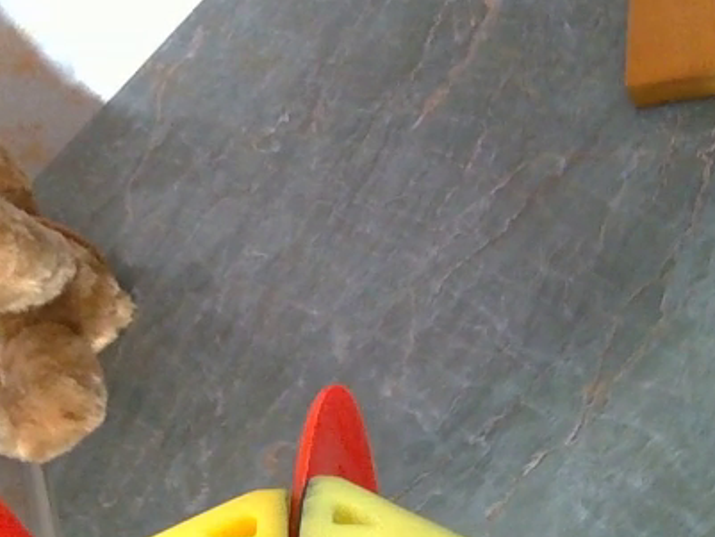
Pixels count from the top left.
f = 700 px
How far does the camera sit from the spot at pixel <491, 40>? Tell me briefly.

About 442 millimeters.

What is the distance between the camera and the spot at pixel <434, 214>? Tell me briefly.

Roughly 410 millimeters from the viewpoint.

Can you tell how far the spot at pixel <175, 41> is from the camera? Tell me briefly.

645 millimeters or so.

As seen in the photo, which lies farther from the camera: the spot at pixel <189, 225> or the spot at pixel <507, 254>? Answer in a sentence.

The more distant is the spot at pixel <189, 225>.

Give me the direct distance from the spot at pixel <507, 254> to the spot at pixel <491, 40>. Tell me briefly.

Close to 150 millimeters.

